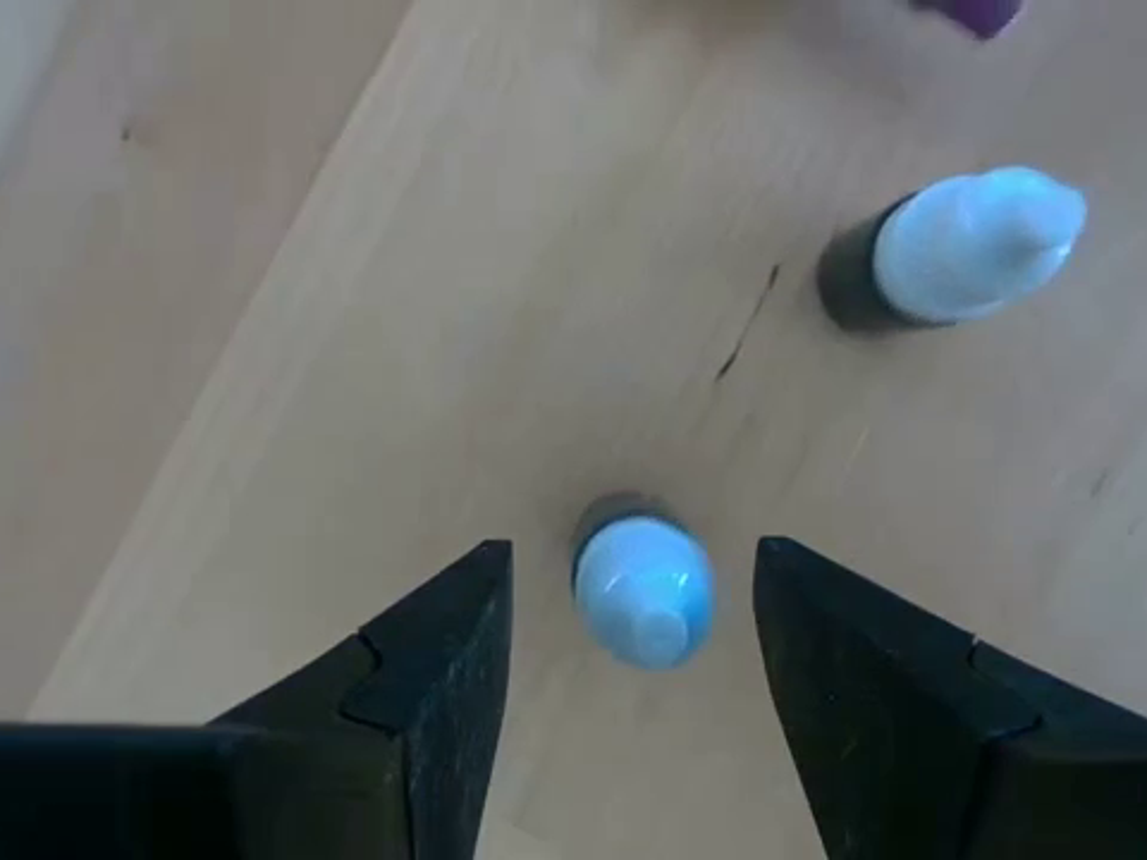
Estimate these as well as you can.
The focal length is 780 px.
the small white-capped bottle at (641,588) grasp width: 2 cm
